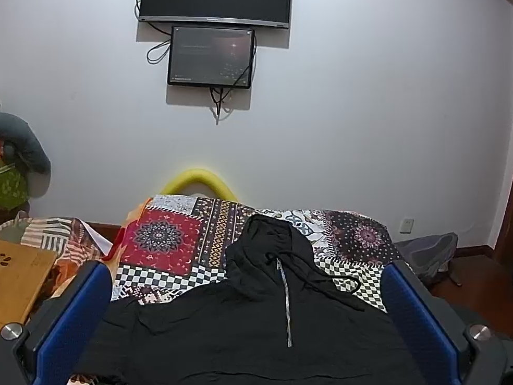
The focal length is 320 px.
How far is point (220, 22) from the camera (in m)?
1.346
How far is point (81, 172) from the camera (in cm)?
154.4
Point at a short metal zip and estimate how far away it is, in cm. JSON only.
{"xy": [287, 305], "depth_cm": 52.1}
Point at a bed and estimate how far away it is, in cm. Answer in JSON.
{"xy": [167, 243], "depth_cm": 70.5}
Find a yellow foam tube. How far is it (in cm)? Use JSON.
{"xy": [199, 180], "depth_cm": 157.5}
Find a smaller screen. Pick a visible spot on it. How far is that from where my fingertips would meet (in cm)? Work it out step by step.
Where the fingertips would meet: pixel (245, 257), depth ≈ 13.1 cm
Smaller screen: pixel (209, 55), depth ≈ 137.3 cm
Ahead = object depth - fingertip depth = 137.3 - 13.1 = 124.2 cm
Right of the fingertips ≈ -16.1 cm
Down from the fingertips ≈ -57.1 cm
Total distance = √(ahead² + right² + down²) = √(124.2² + (-16.1)² + (-57.1)²) = 137.6 cm
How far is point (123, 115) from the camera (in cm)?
148.3
